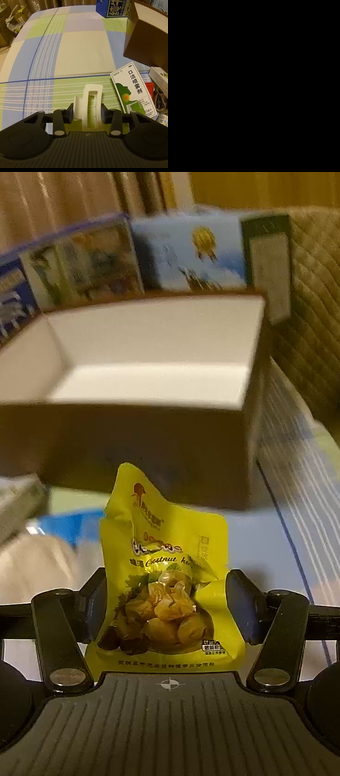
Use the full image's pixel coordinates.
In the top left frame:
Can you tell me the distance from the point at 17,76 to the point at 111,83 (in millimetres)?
241

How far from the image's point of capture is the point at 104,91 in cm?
20.1

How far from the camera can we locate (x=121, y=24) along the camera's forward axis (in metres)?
0.315

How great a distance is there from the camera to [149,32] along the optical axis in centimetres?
14.5

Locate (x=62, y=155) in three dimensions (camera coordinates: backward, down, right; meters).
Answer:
(-0.041, 0.039, -0.012)

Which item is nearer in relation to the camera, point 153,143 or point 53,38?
point 153,143

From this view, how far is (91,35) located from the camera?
0.277m

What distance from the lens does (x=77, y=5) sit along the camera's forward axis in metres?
0.402

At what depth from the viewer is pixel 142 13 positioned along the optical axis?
151 millimetres

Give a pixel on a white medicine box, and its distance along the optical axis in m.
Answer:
(167, 85), 0.143 m

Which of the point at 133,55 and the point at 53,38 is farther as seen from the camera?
the point at 53,38

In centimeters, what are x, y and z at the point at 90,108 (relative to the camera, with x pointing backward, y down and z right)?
(-17.0, 4.4, 1.2)

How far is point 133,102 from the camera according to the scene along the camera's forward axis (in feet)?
0.495

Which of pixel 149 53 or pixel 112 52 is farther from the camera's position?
pixel 112 52

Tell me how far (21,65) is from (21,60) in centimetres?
1.8

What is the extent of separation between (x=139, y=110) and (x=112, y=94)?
7.0cm

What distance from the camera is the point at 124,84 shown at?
0.170m

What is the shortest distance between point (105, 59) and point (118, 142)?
0.695 ft
